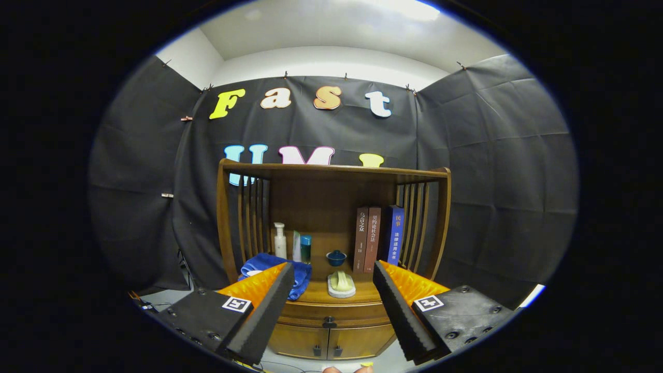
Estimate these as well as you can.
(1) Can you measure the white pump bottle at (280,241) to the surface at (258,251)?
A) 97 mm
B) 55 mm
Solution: A)
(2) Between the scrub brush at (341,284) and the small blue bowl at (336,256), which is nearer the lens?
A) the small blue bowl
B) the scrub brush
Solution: B)
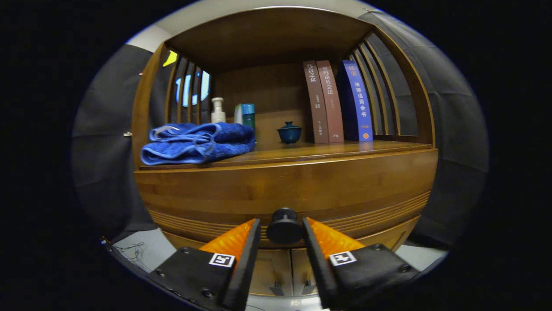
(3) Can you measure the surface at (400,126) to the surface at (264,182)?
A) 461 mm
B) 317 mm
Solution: B)
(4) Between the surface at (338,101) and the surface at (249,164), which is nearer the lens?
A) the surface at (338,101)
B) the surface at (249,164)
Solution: B)
